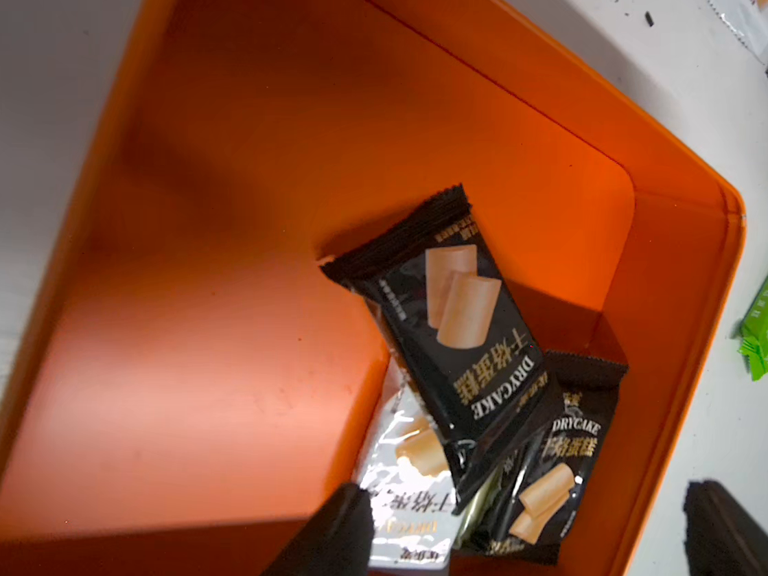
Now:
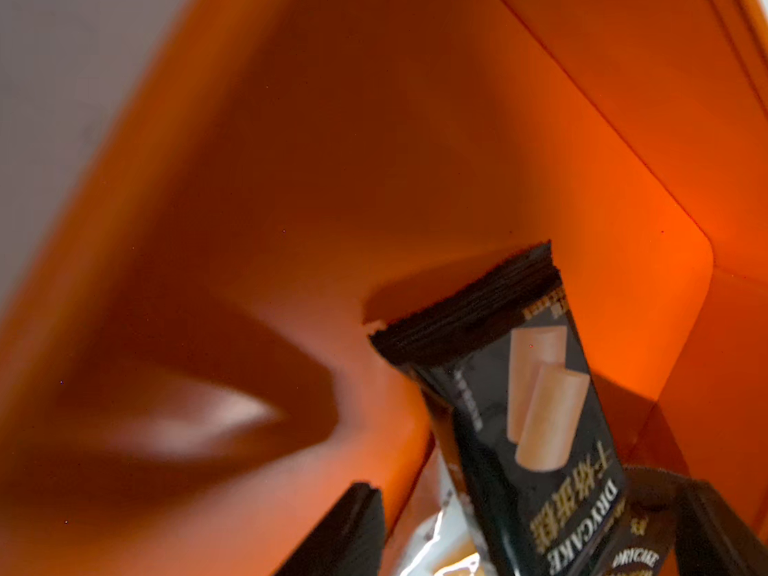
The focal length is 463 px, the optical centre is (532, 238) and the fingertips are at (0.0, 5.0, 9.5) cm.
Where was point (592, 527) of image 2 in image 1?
[511, 389]
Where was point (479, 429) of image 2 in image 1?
[403, 319]
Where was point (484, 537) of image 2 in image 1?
[421, 396]
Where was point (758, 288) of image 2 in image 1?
[665, 201]
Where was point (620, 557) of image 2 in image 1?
[559, 423]
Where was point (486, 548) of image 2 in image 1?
[423, 403]
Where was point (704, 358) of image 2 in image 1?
[631, 267]
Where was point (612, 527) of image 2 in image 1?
[538, 394]
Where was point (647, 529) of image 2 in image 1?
[582, 402]
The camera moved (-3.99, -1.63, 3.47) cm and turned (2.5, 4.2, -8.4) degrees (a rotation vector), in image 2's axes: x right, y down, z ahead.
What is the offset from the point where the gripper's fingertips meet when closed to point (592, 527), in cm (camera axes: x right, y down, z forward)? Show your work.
Match in image 1: (511, 389)
Lens distortion: small
Corrected for the turn = (511, 389) rotated by (-2.5, -4.2, 8.4) degrees = (452, 406)
Disparity in x = 452 - 592 = -140 px
Pixels from centre = 452 - 532 = -80 px
Depth = (focal length × move right - pixels from centre × move ahead) / disparity = (463 × (-3.99) - (-80) × 3.47) / (-140) = (-1847.37 - (-277.6)) / (-140) = -1569.77 / (-140) = 11.2 cm
Right of the camera ≈ 1.5 cm
Down from the camera ≈ 6.6 cm
Offset = (right, down, depth) - fingertips = (1.5, 6.6, 11.2) - (0.0, 5.0, 9.5) = (1.5, 1.6, 1.7) cm
Between the fingers? no
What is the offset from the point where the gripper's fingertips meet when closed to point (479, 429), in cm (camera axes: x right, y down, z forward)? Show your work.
Match in image 1: (403, 319)
Lens distortion: small
Corrected for the turn = (403, 319) rotated by (-2.5, -4.2, 8.4) degrees = (352, 319)
Disparity in x = 352 - 479 = -127 px
Pixels from centre = 352 - 532 = -180 px
Depth = (focal length × move right - pixels from centre × move ahead) / disparity = (463 × (-3.99) - (-180) × 3.47) / (-127) = (-1847.37 - (-624.6)) / (-127) = -1222.77 / (-127) = 9.6 cm
Right of the camera ≈ -1.1 cm
Down from the camera ≈ 3.7 cm
Offset = (right, down, depth) - fingertips = (-1.1, 3.7, 9.6) - (0.0, 5.0, 9.5) = (-1.1, -1.3, 0.1) cm
Between the fingers? maybe
